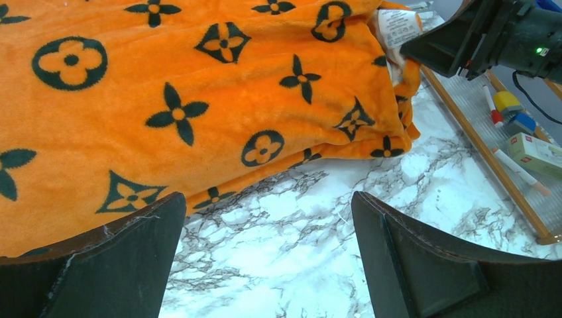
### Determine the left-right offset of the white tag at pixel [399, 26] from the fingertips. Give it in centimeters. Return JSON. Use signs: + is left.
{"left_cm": -15.8}

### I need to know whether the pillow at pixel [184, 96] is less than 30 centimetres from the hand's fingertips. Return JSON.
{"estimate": true}

